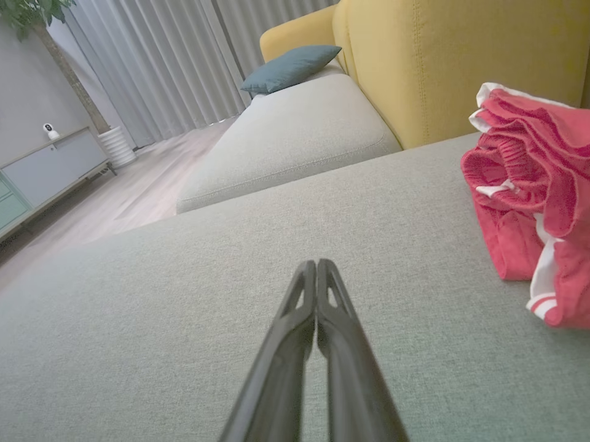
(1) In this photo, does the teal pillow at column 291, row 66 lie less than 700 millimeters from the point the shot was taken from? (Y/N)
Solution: N
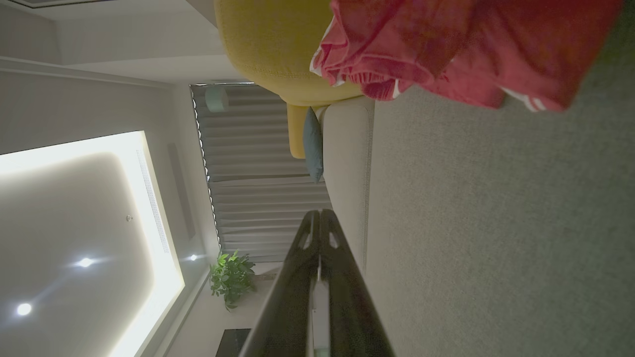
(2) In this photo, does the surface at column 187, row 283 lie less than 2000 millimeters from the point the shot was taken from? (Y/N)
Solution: N
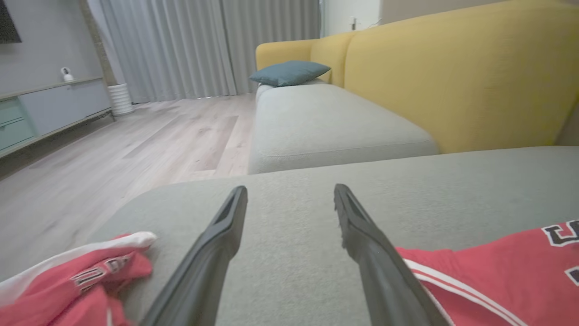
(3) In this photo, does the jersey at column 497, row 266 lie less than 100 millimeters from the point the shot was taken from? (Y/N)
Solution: N
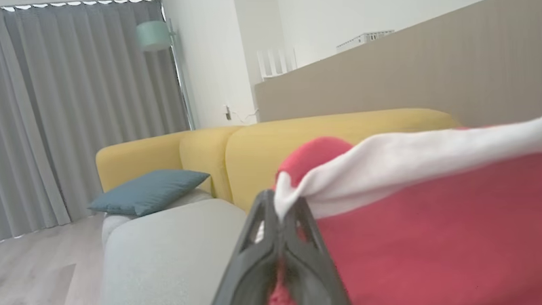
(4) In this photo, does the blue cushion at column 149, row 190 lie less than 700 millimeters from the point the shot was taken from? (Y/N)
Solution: N
